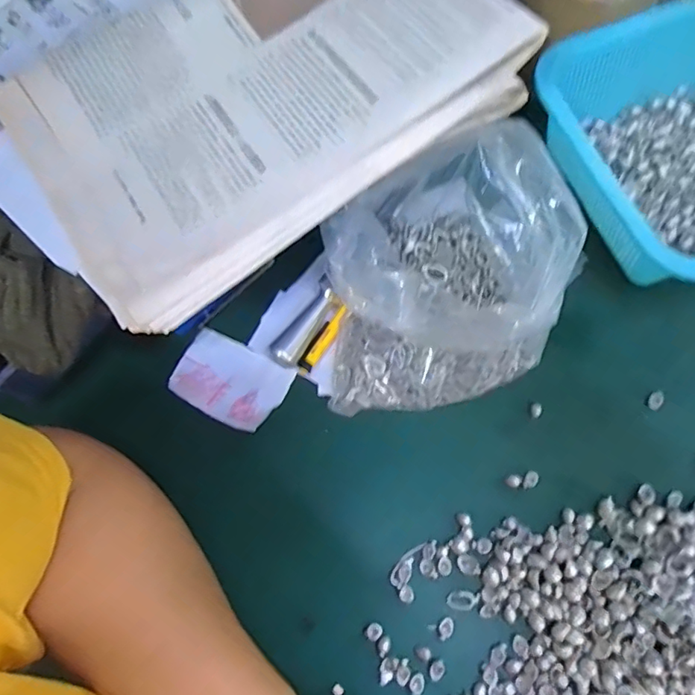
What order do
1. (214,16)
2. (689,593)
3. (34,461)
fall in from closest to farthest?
(34,461) → (689,593) → (214,16)

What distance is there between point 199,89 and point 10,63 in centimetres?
13.3

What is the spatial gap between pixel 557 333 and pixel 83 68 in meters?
0.351

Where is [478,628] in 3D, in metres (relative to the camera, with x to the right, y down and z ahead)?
(0.077, 0.165, 0.313)

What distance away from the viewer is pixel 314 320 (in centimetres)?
37.3

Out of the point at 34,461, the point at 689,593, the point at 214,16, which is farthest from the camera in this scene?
the point at 214,16

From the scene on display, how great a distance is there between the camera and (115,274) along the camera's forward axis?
297 millimetres

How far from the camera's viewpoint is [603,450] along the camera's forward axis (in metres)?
0.350

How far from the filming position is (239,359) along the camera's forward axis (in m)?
0.380

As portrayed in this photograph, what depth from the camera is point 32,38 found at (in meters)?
0.361

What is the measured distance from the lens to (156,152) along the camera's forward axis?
31.5 cm

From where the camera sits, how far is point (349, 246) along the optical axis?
350 mm

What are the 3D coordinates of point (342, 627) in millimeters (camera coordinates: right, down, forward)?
(-3, 166, 316)

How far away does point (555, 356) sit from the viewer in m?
0.368

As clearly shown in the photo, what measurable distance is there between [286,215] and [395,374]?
0.128 meters

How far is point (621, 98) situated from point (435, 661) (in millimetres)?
434

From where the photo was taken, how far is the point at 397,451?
360 millimetres

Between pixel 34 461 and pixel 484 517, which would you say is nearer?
pixel 34 461

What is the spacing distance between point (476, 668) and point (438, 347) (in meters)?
0.190

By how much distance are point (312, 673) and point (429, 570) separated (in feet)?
0.290

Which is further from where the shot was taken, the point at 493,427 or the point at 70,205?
the point at 493,427

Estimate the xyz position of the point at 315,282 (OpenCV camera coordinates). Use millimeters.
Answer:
(-23, -47, 386)

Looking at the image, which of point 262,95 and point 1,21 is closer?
point 262,95
